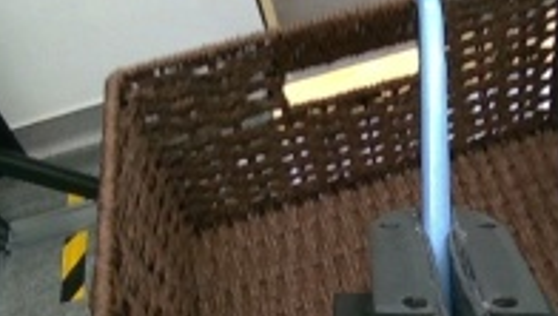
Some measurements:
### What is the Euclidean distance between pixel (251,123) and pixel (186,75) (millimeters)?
approx 48 millimeters

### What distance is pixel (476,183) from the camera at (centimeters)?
It's roughly 37.5 centimeters from the lens.

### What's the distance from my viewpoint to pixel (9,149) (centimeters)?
128.0 centimeters.

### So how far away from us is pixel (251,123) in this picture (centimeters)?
The camera is 36.9 centimeters from pixel (251,123).

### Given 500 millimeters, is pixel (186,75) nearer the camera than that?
yes

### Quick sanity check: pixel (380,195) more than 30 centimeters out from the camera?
yes

